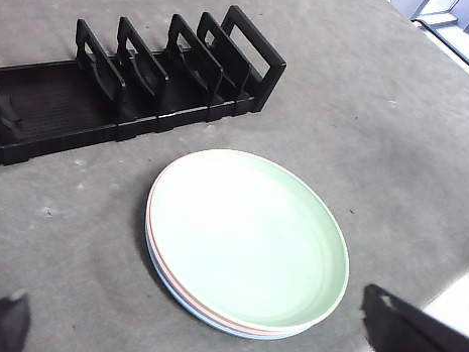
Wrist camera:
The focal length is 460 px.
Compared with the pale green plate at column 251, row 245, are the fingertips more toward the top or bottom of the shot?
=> bottom
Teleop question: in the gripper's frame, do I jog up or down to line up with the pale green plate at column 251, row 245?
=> down
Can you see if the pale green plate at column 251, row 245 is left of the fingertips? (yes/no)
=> no
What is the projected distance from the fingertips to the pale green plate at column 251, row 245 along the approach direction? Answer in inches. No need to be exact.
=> 12
